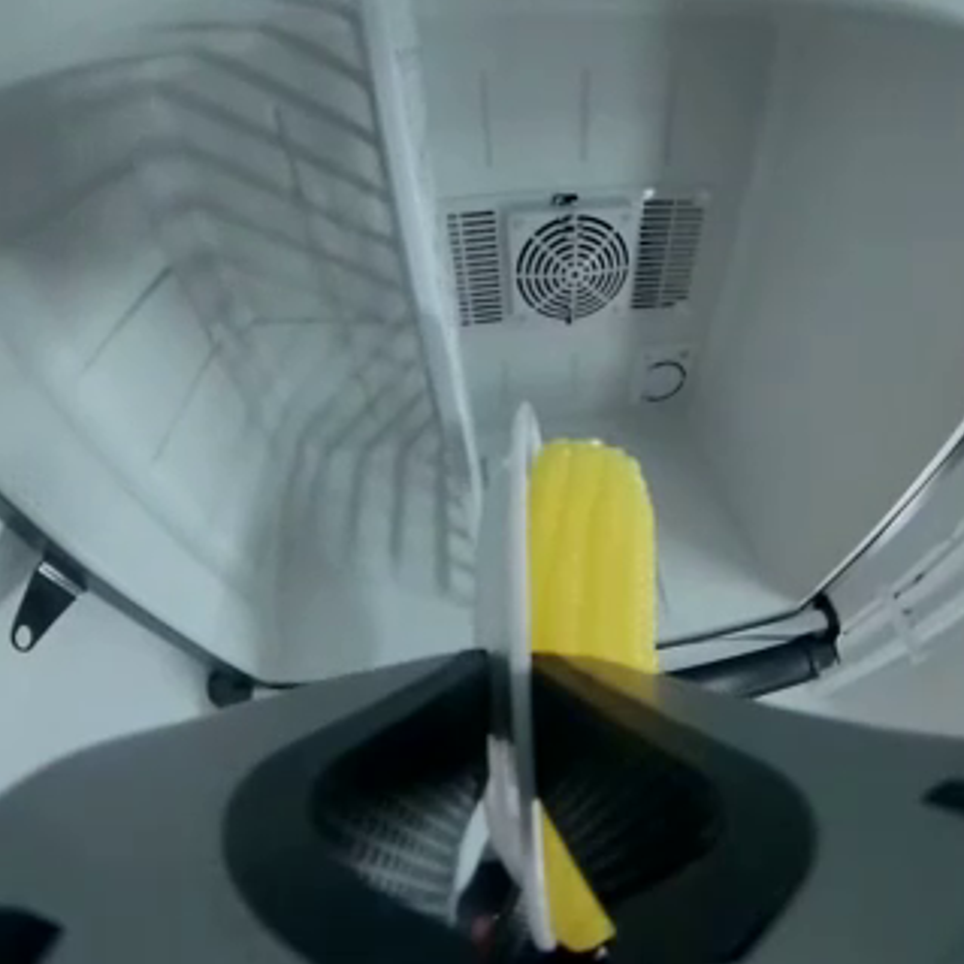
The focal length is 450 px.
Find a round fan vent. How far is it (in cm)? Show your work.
Location: (569, 267)
Edge pixels: (531, 307), (612, 226)
Apparent span = sqrt((612 - 531)**2 + (307 - 226)**2) = 115 px
Real span ~ 8.2 cm
Depth = focal length * real span / apparent span = 450 * 8.2 / 115 = 32.1 cm
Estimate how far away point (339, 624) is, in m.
0.31
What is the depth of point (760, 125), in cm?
24.7
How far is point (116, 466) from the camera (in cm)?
17.5
